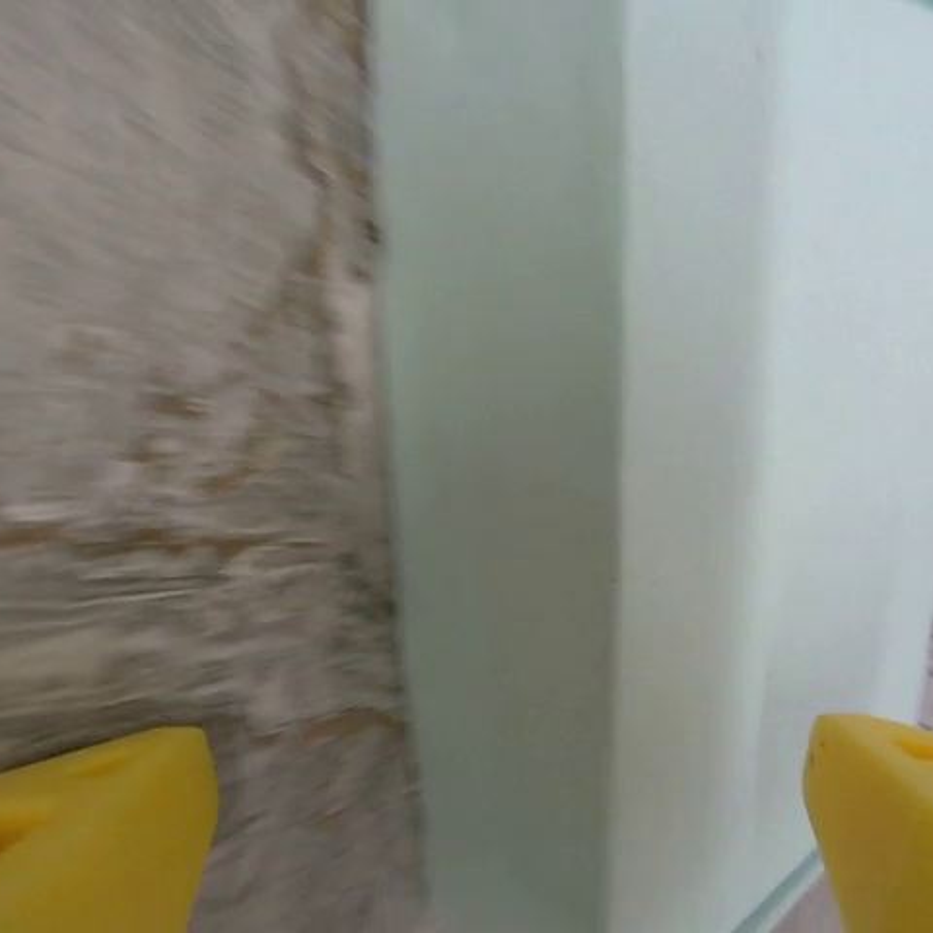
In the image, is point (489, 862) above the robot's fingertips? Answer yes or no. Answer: no
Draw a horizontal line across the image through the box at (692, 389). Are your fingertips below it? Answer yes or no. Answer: yes
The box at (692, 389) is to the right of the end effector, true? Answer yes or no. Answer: yes
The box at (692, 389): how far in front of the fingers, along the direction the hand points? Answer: 11 mm
